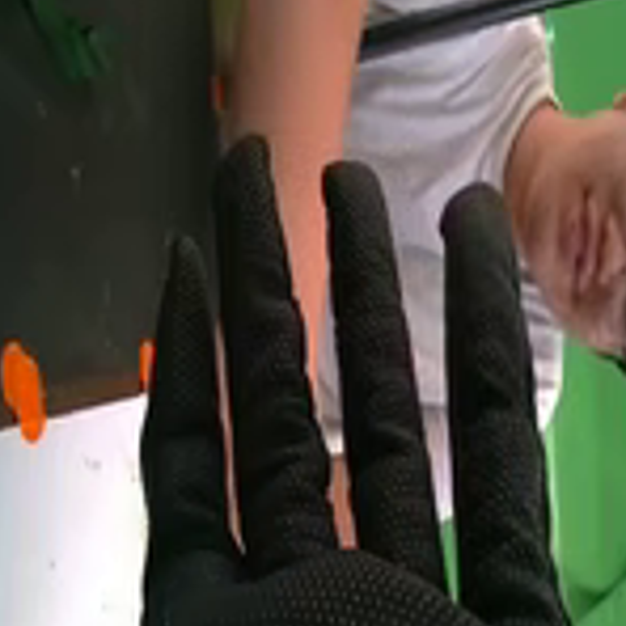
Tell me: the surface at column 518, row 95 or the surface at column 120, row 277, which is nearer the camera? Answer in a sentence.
Measured from the camera, the closer of the surface at column 518, row 95 and the surface at column 120, row 277 is the surface at column 120, row 277.
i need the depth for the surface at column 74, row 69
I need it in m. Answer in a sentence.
The z-distance from the camera to the surface at column 74, row 69 is 0.216 m.
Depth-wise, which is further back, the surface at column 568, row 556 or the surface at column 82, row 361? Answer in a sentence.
Measured from the camera, the farther of the surface at column 568, row 556 and the surface at column 82, row 361 is the surface at column 568, row 556.
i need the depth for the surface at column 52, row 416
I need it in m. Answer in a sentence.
The surface at column 52, row 416 is at a depth of 0.189 m.
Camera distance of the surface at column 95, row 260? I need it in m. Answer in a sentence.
From where the picture was taken, the surface at column 95, row 260 is about 0.223 m away.
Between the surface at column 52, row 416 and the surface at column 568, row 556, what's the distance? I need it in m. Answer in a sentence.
The distance separating the surface at column 52, row 416 and the surface at column 568, row 556 is roughly 1.442 m.
